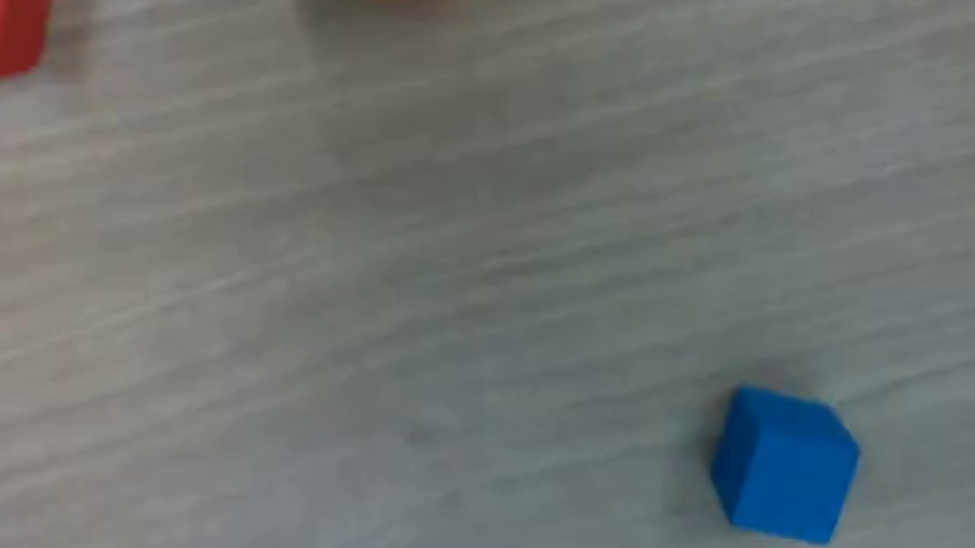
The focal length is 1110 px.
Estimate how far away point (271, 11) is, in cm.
24.1
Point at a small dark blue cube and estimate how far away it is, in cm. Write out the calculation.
Position in the image: (788, 456)
Edge pixels: (718, 450), (851, 482)
Size in pixels = √((851 - 718)² + (482 - 450)²) = 137 px
True size ≈ 3.3 cm
Depth = focal length × true size / size in pixels = 1110 × 3.3 / 137 = 26.7 cm
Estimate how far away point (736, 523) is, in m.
0.262
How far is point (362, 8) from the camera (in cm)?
24.2
